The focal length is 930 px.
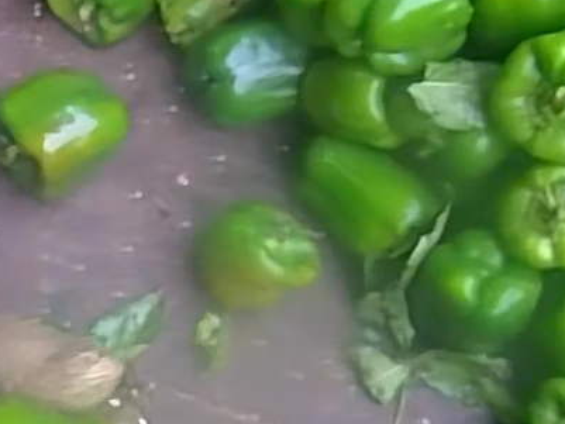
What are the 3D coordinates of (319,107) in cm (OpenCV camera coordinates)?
(2.2, -6.7, 60.5)

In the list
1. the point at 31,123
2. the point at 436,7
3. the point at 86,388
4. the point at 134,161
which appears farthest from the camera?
the point at 134,161

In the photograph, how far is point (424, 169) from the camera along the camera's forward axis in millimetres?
601

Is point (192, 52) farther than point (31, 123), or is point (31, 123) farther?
point (192, 52)

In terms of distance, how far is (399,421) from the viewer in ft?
1.98

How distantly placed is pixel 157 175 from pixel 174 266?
0.07 metres

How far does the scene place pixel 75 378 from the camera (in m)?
0.24

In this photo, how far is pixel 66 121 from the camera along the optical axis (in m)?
0.59

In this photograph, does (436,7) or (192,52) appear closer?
(436,7)

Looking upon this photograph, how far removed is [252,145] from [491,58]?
185 millimetres

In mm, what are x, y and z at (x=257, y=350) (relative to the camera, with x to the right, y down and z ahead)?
(-17, 90, 612)

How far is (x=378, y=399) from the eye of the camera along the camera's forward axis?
0.60m

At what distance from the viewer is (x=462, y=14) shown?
21.25 inches

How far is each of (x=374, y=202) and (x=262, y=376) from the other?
132 millimetres

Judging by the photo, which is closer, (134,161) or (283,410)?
(283,410)

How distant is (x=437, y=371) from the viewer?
0.61 m

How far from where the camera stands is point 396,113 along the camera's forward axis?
590mm

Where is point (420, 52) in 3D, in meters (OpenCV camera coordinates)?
(0.079, -0.093, 0.558)

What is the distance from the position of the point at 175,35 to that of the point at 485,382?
0.31m

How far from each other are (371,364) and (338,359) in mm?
25

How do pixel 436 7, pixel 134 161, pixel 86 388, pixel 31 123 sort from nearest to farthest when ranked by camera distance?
pixel 86 388, pixel 436 7, pixel 31 123, pixel 134 161

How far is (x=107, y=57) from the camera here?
695 mm

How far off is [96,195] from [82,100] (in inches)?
2.99
